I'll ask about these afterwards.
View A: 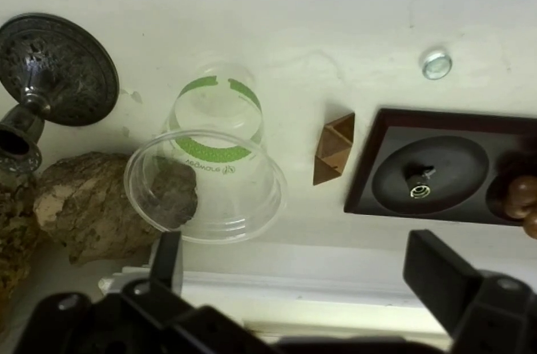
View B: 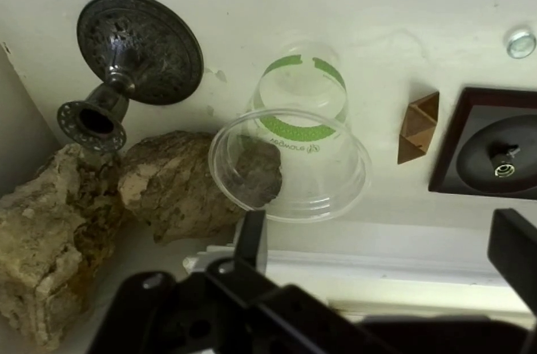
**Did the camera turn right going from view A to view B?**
No

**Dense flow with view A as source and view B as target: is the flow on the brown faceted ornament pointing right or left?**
Right

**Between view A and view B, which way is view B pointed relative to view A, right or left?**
Left

